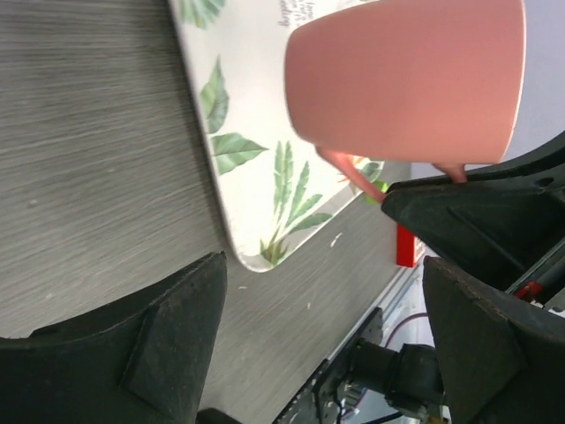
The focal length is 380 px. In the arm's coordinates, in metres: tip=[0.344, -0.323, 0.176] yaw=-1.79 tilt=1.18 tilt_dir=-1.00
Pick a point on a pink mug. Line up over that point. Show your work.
Pink mug: at (406, 66)
Where the gripper would land: (99, 224)
Gap right in the picture ~ 0.036 m
Gap up in the picture ~ 0.077 m
Picture right, in the arm's axes = (cos(yaw), sin(yaw)) = (cos(-1.79), sin(-1.79)) = (-0.217, -0.976)
Picture up, in the arm's axes = (-sin(yaw), cos(yaw)) = (0.976, -0.217)
Move = gap right * picture right + gap up * picture up = 0.036 * (-0.217, -0.976) + 0.077 * (0.976, -0.217) = (0.067, -0.052) m
Target = tip + move = (0.344, -0.323) + (0.067, -0.052) = (0.411, -0.375) m
Distance to move = sqrt(0.067**2 + (-0.052)**2) = 0.085 m
Already lined up (within 0.02 m)? 0.085 >= 0.02, so no
